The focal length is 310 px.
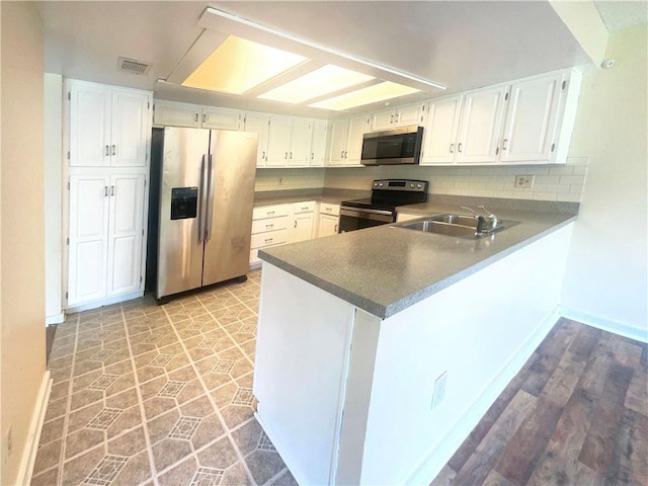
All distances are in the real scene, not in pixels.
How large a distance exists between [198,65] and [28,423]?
7.33 feet

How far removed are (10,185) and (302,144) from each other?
3.56 metres

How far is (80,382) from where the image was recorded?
6.02 ft

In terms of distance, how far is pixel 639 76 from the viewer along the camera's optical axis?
2379mm

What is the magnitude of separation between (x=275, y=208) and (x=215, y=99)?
1366 millimetres

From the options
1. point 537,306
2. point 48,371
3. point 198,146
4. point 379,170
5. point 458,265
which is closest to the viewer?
point 458,265

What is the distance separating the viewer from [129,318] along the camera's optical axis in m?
2.63

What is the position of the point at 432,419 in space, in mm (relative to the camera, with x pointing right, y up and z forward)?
(464, -753, 1330)

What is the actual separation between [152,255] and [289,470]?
8.83ft

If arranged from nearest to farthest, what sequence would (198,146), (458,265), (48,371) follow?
1. (458,265)
2. (48,371)
3. (198,146)

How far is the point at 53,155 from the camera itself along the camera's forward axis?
2355mm

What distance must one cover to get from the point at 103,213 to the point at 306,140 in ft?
8.67

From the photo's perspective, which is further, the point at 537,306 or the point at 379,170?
the point at 379,170

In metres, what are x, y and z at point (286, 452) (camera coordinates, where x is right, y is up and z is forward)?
(-0.17, -0.93, 1.39)

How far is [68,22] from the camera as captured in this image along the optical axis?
1595mm

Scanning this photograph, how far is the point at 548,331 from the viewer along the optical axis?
263cm

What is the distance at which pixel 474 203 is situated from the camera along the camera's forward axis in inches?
127

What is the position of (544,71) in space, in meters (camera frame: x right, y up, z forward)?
(1.66, 1.30, 2.36)

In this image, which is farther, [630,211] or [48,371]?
[630,211]

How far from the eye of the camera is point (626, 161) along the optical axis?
2.47 meters

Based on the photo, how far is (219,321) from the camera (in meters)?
2.66

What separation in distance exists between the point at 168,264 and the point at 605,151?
3872mm

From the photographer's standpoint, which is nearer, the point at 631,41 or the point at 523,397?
the point at 523,397
